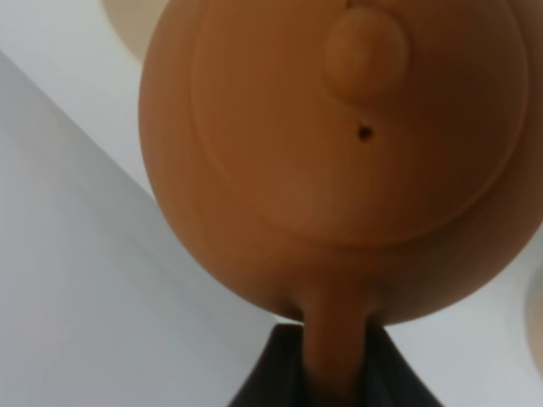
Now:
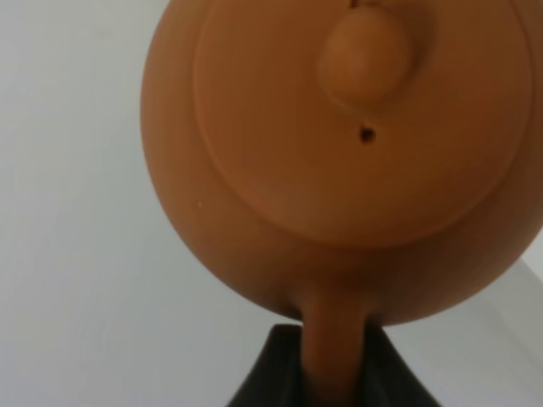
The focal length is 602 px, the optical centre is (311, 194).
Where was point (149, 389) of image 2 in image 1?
out of view
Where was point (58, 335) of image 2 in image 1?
out of view
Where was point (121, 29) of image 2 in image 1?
out of view
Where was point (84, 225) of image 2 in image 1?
out of view
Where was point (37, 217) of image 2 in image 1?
out of view
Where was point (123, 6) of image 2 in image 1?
out of view
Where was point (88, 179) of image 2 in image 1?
out of view
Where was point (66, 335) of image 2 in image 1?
out of view
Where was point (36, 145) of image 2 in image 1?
out of view
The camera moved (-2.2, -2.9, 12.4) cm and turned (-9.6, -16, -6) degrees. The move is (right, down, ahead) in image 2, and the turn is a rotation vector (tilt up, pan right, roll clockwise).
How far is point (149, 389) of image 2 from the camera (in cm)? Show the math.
Match in image 1: out of view, so can't triangulate
Depth by eye ≈ 35.6 cm
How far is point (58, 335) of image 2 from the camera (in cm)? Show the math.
Match in image 1: out of view, so can't triangulate
Depth by eye ≈ 34.0 cm
